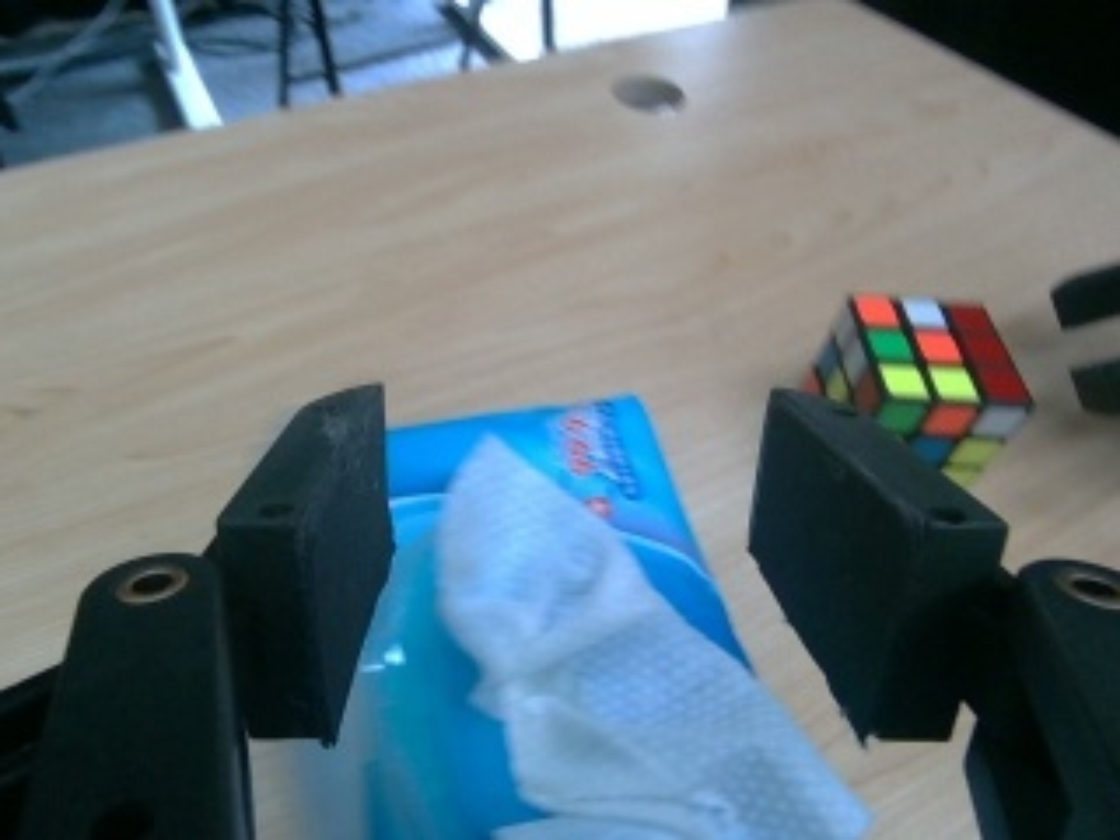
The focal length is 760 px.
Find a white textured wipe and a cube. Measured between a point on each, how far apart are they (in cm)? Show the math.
White textured wipe: pixel (659, 750), depth ≈ 17.0 cm
Cube: pixel (915, 362), depth ≈ 28.3 cm
Offset in the image plane ≈ 15.3 cm
Depth offset = 28.3 - 17.0 = 11.3 cm
Straight-line distance = √(offset in the image plane² + depth offset²) = √(15.3² + 11.3²) = 19.0 cm
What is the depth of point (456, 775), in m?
0.174
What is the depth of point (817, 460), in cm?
8.9
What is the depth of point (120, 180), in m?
0.443
